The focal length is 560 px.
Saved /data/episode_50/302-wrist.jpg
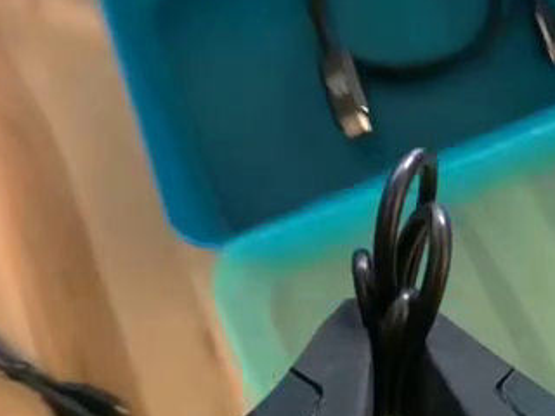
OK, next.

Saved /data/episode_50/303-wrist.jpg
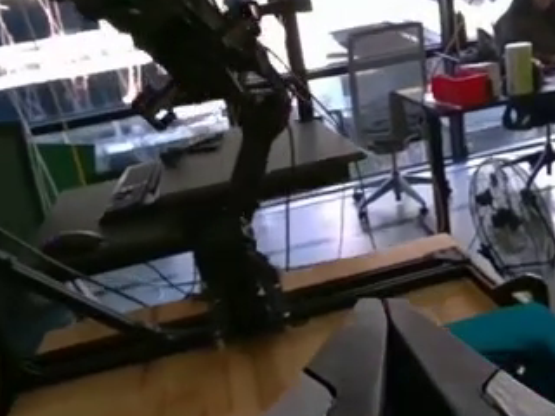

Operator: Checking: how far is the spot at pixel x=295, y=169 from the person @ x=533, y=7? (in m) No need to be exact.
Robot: They're about 2.72 metres apart.
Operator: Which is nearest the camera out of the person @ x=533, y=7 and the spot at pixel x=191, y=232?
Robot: I'd say the spot at pixel x=191, y=232.
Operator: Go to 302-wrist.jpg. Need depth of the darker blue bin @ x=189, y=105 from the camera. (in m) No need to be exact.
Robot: That's 0.32 metres.
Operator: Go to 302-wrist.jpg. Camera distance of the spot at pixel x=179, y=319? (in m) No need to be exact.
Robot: The spot at pixel x=179, y=319 sits about 0.30 metres away.
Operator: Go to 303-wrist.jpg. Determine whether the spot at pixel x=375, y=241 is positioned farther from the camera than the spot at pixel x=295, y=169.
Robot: Yes
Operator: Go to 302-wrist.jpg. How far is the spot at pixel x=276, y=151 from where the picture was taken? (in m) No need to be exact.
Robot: That's 0.31 metres.
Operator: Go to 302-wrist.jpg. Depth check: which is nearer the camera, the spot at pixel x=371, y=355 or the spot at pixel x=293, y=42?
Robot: The spot at pixel x=371, y=355.
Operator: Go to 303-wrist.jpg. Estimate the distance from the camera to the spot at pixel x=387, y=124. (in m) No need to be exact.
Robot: I'd estimate 3.58 metres.
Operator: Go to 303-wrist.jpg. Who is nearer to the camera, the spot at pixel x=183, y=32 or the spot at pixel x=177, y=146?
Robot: The spot at pixel x=183, y=32.
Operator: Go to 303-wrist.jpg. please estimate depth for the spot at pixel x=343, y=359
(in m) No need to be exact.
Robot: Maybe 0.08 metres.
